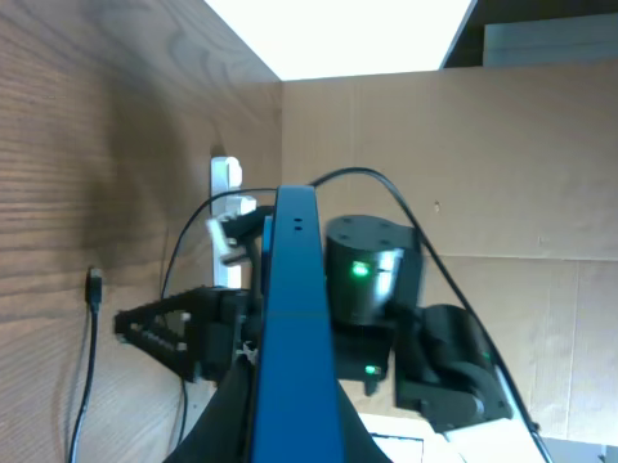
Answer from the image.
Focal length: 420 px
From this vantage point, how far off is pixel 98,356? Use centimetres. Round it.
It's roughly 35 cm from the lens.

Which one is closer to the lens, pixel 345,362 or pixel 547,284, in this image?
pixel 345,362

How far is pixel 363,72 from me, looking through this camera? Use centimetres. Round it.
Pixel 363,72 sits about 93 cm away.

Please report the distance between the lens and pixel 25,356. Use centimetres. Round it.
Depth: 28 cm.

Which one's further back, pixel 478,169 or pixel 213,205?
Pixel 478,169 is further.

Roughly how far is pixel 98,356 from pixel 345,362 in the actual scene? Use centimetres. Round it.
Straight line: 22 cm.

Pixel 25,356 from pixel 363,72, distance? Use centimetres. Round it.
I get 85 cm.

